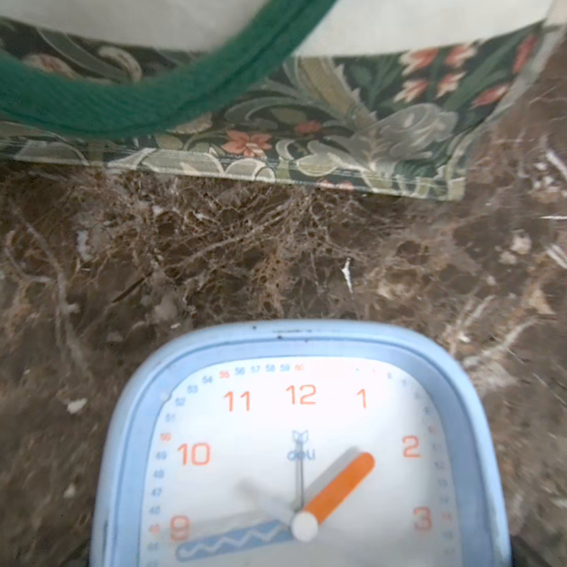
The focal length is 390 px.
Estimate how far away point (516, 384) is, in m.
0.197
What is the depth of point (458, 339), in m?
0.199
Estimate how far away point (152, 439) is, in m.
0.093
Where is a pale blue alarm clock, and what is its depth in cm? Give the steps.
Position in the image: (302, 531)
Opposite edges: (97, 502), (503, 502)
Span in the image = 503 - 97 = 406 px
Physical span ≈ 8.7 cm
Distance = focal length · physical span / span in the image = 390 · 8.7 / 406 = 8.4 cm
